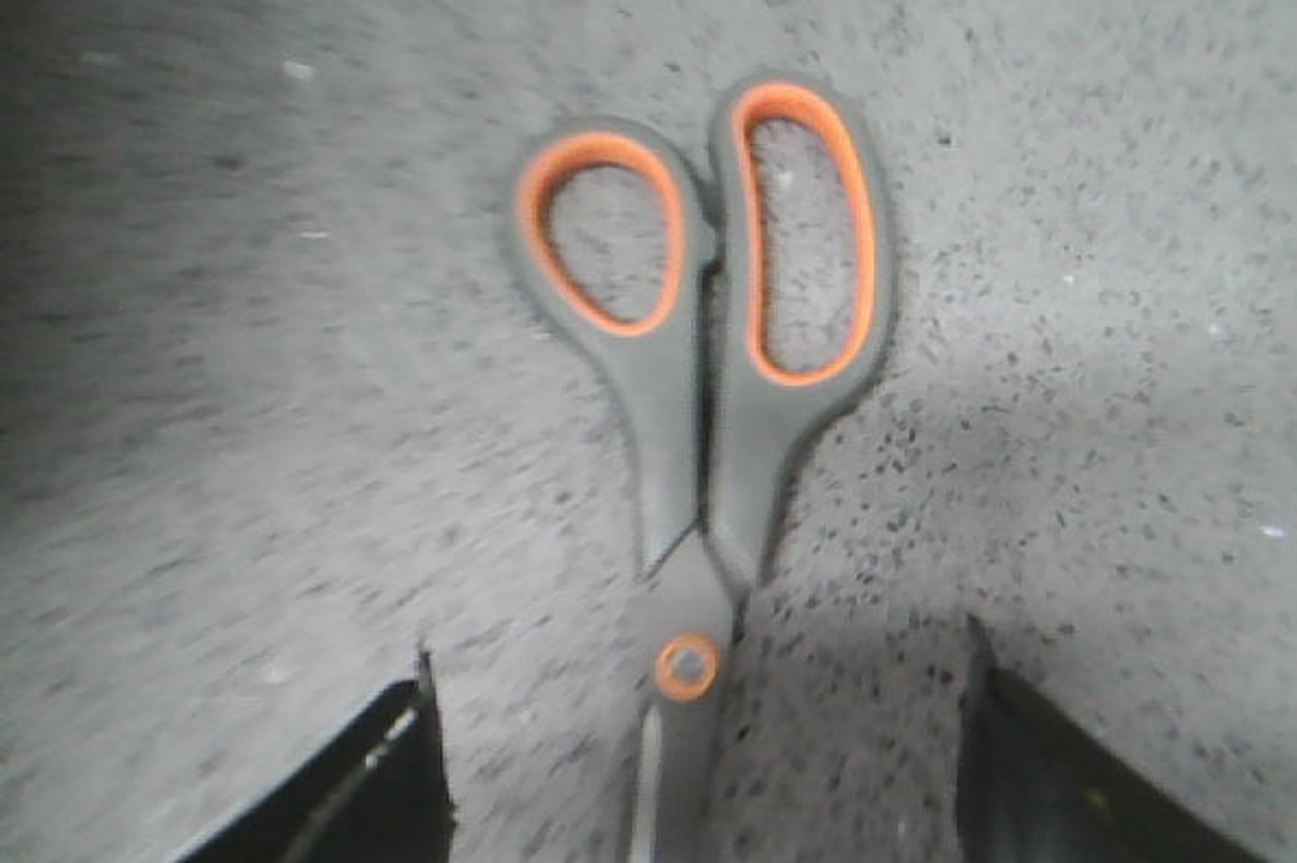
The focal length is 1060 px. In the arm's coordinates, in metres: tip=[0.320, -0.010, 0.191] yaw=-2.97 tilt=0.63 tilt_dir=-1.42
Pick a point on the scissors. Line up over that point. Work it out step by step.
Scissors: at (702, 354)
Going straight down, the gripper lands at: (706, 753)
Gap right in the picture ≈ 0.002 m
Gap up in the picture ≈ 0.075 m
Picture right, in the arm's axes = (cos(yaw), sin(yaw)) = (cos(-2.97), sin(-2.97)) = (-0.985, -0.171)
Picture up, in the arm's axes = (-sin(yaw), cos(yaw)) = (0.171, -0.985)
Move = gap right · picture right + gap up · picture up = 0.002 · (-0.985, -0.171) + 0.075 · (0.171, -0.985) = (0.011, -0.074) m
New position = tip + move = (0.320, -0.010) + (0.011, -0.074) = (0.331, -0.084) m
Distance to move = √(0.011² + (-0.074)²) = 0.075 m
Already lined up (within 0.02 m)? 0.075 ≥ 0.02, so no
